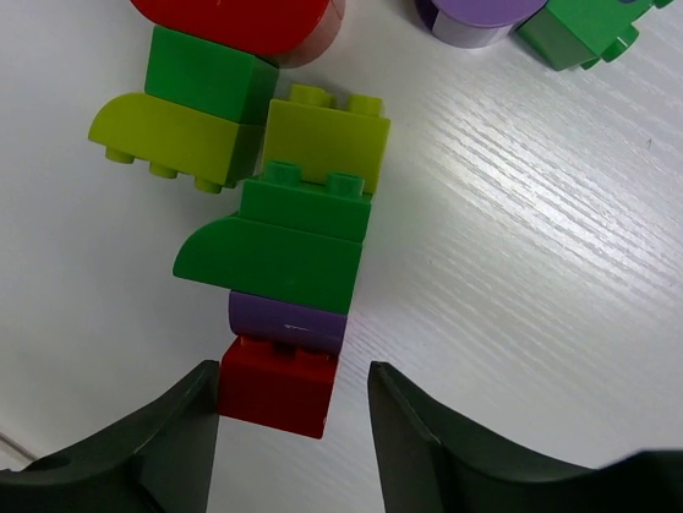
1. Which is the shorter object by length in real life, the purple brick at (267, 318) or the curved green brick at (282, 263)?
The purple brick
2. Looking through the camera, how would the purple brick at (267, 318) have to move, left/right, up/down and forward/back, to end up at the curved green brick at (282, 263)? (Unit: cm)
Right: 0.4 cm, up: 1.4 cm and back: 0.5 cm
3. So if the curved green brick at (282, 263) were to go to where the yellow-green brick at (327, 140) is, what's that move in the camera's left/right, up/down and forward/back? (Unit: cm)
Right: 1.1 cm, up: 3.2 cm and forward: 0.4 cm
